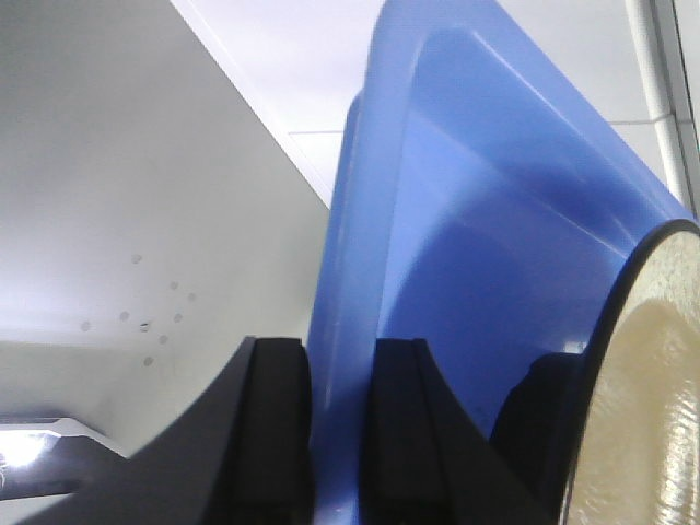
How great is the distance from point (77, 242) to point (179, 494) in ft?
3.533

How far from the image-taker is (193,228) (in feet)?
3.974

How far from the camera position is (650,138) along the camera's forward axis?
26.69 inches

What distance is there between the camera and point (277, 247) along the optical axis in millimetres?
1432

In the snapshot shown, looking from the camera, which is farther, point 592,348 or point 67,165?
point 67,165

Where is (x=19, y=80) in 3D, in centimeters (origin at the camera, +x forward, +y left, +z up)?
(94.5, 55.7, 27.6)

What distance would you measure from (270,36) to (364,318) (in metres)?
0.964

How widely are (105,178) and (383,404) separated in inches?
42.59

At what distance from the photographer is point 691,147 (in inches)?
26.58

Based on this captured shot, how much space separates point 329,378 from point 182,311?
1.198 metres

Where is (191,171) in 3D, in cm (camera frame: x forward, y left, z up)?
(120.0, 32.6, 15.0)

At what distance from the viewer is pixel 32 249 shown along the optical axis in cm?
97.7

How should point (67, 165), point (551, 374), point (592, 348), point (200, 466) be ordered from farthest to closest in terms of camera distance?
point (67, 165) → point (551, 374) → point (592, 348) → point (200, 466)

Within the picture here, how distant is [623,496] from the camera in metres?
0.200

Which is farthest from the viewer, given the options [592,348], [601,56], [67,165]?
[67,165]

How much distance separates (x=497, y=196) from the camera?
21.1 centimetres

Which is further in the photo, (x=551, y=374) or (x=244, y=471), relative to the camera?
(x=551, y=374)

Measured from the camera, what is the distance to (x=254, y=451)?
0.075 m

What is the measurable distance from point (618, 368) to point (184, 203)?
43.23 inches

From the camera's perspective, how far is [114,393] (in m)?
1.129

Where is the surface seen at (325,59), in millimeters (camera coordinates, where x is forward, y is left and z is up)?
(936, 23, 310)

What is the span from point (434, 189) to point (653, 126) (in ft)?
1.958

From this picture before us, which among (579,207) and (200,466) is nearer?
(200,466)
